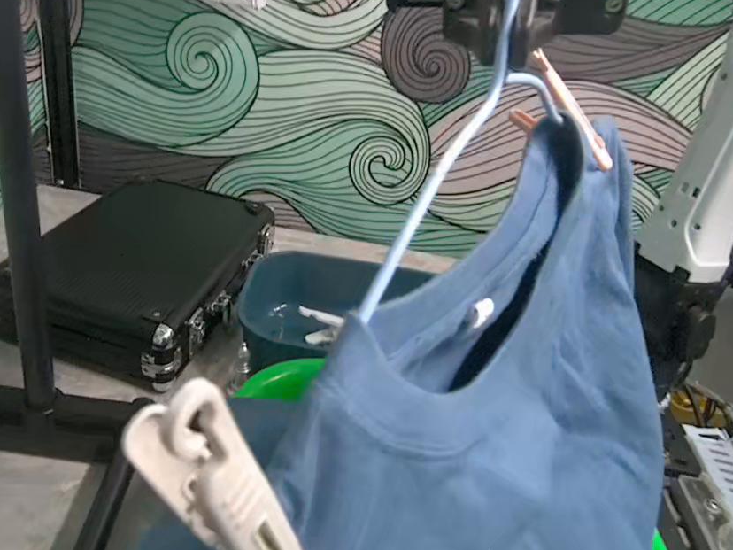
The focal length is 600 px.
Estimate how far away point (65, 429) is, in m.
0.473
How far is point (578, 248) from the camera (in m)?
0.249
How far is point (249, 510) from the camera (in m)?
0.124
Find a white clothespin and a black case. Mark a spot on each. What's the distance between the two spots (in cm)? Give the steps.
White clothespin: pixel (183, 444), depth ≈ 11.5 cm
Black case: pixel (148, 259), depth ≈ 61.3 cm
Offset in the image plane ≈ 13.5 cm
Depth offset = 61.3 − 11.5 = 49.8 cm
Straight-line distance = √(offset in the image plane² + depth offset²) = √(13.5² + 49.8²) = 51.6 cm
